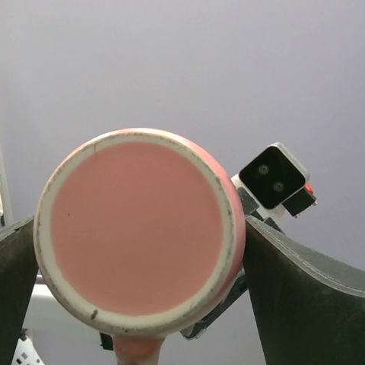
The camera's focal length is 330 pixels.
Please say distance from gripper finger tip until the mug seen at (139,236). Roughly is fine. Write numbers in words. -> Fifty millimetres
